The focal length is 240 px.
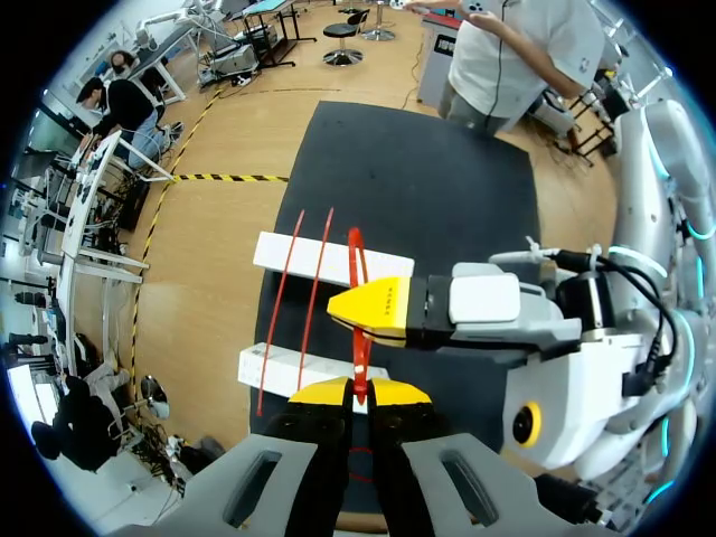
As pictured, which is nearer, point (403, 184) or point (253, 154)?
point (403, 184)

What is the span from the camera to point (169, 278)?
1.25 meters

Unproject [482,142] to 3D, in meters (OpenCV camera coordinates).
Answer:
(0.356, -0.400, 0.560)

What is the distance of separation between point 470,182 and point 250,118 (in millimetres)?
1759

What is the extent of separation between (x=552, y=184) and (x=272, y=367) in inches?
86.96

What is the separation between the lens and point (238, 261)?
50.10 inches

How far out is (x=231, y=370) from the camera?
119.9 cm

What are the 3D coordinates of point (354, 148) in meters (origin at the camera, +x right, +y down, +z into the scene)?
(-0.024, -0.327, 0.542)

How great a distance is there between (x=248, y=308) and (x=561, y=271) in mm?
1787

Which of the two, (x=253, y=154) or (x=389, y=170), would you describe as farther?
(x=253, y=154)

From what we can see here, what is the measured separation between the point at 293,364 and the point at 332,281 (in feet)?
0.54

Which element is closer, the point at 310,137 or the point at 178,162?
the point at 310,137

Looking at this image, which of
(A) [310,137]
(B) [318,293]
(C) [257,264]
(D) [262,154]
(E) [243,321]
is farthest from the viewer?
(D) [262,154]

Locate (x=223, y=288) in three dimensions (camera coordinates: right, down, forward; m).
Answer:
(-0.845, 0.070, 1.253)

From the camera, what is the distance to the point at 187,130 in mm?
1396

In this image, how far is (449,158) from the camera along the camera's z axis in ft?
1.80

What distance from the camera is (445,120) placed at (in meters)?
0.56

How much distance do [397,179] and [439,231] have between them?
0.16 m

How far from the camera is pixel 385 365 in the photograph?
0.49m

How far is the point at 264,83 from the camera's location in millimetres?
1450

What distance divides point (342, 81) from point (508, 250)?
73.44 inches

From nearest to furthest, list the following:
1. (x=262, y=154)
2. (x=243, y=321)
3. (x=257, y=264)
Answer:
1. (x=257, y=264)
2. (x=243, y=321)
3. (x=262, y=154)

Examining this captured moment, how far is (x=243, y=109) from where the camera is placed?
141.1 cm
